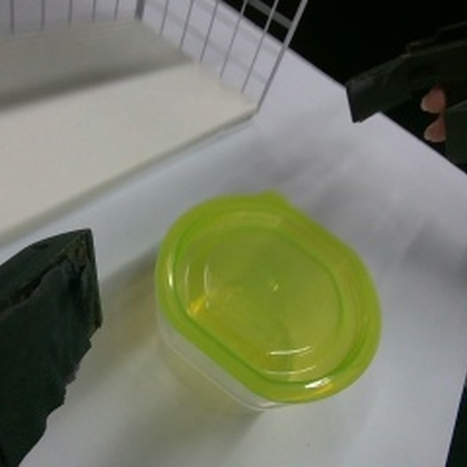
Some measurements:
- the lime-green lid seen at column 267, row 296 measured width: 10.2 centimetres
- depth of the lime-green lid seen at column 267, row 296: 20.0 centimetres
